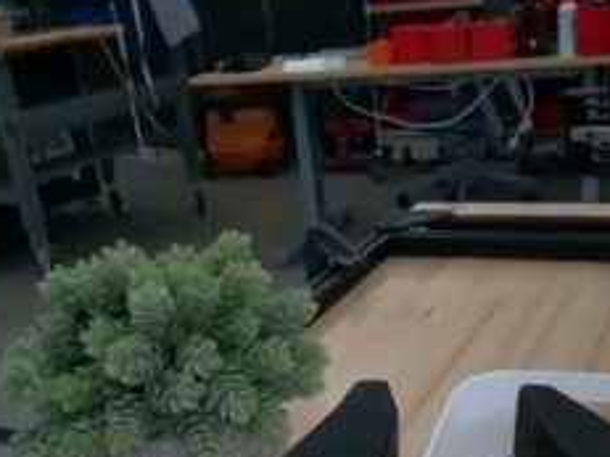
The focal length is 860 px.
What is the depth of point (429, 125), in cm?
364.4
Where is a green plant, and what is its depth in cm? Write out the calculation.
Pixel: (167, 352)
Edge pixels: (0, 371), (310, 340)
Apparent size = √((310 - 0)² + (371 - 340)²) = 312 px
True size ≈ 13.5 cm
Depth = focal length × true size / apparent size = 860 × 13.5 / 312 = 37.2 cm
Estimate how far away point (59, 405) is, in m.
0.357
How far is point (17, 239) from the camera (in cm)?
409.1
